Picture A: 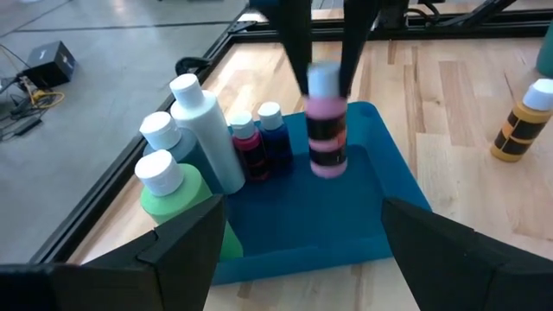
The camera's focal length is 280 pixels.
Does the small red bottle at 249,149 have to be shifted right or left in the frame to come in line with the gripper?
Right.

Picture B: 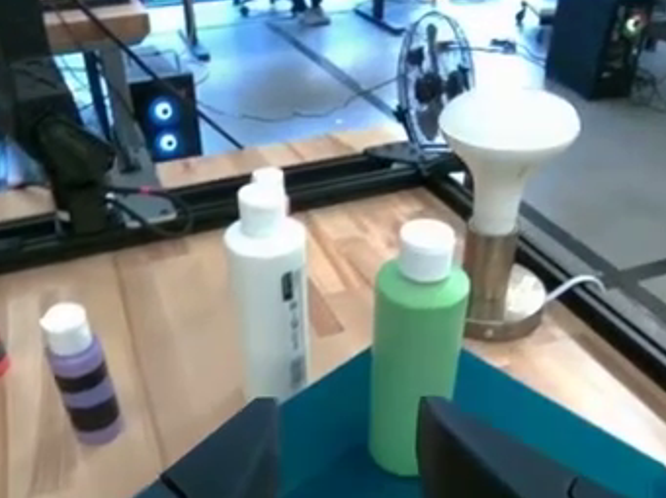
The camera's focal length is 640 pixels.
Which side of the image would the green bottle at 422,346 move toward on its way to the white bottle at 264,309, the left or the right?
Left.

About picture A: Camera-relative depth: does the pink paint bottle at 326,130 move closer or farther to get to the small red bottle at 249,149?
Farther.

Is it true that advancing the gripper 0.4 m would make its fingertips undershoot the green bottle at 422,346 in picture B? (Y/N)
N.

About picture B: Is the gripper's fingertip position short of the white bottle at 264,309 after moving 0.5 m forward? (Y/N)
N.

